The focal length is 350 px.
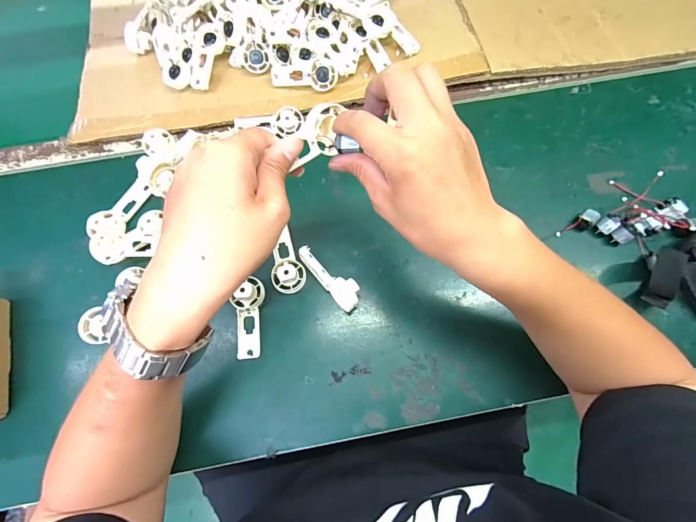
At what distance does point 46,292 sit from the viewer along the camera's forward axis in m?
0.416

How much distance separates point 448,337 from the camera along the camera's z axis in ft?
1.303

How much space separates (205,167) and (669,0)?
0.746 metres

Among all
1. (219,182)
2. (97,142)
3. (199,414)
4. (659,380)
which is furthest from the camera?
(97,142)

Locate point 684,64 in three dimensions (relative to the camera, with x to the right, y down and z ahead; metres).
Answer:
(0.486, -0.284, 0.498)

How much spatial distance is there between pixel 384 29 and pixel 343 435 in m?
0.514

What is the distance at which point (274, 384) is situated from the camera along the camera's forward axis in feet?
1.272

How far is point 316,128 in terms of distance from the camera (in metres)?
0.283

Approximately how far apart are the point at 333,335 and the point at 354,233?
0.427 ft

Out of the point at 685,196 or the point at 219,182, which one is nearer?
the point at 219,182

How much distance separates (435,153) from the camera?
220 millimetres

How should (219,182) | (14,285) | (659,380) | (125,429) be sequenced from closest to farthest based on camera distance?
(219,182), (125,429), (659,380), (14,285)

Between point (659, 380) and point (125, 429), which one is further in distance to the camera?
point (659, 380)

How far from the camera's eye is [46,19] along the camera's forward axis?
584mm

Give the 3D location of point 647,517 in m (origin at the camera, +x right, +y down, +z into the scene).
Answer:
(0.171, 0.146, 0.197)

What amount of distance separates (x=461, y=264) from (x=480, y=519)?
184 mm

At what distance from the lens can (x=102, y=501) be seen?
0.269 meters

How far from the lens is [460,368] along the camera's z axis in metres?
0.389

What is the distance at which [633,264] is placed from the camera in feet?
1.387

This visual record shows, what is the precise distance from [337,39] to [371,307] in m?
0.373

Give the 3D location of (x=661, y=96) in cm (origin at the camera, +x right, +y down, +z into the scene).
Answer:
(44.8, -23.4, 49.2)

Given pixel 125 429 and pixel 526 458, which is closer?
pixel 125 429

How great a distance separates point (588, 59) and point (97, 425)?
69.4cm
